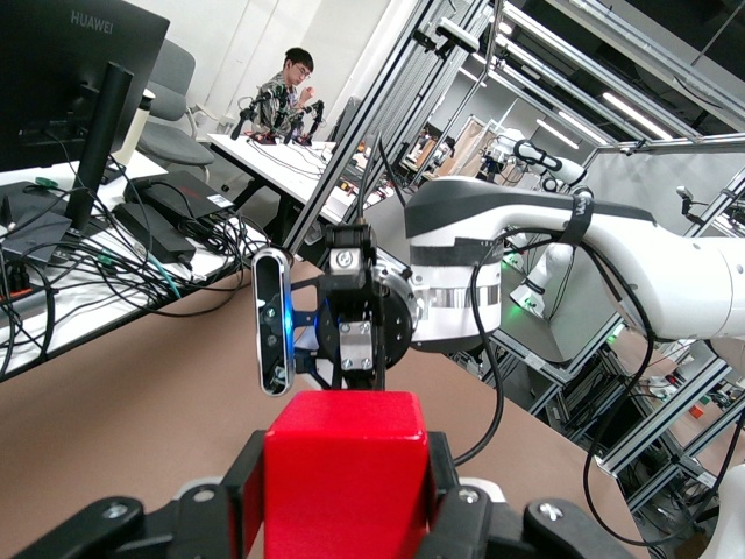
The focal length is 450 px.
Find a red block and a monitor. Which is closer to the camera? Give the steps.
Red block: pixel (345, 453), depth: about 13.5 cm
Monitor: pixel (63, 46), depth: about 70.6 cm
Depths: 13.5 < 70.6
Closer: red block
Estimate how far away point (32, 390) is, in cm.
57.2
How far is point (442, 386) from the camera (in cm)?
123.6
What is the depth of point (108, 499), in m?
0.109
